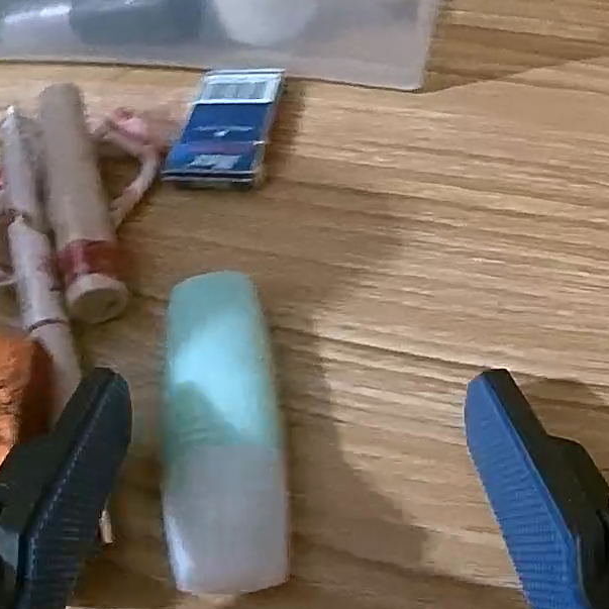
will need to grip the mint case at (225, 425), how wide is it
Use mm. 25 millimeters.
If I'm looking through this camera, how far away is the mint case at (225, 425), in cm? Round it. 12 centimeters.
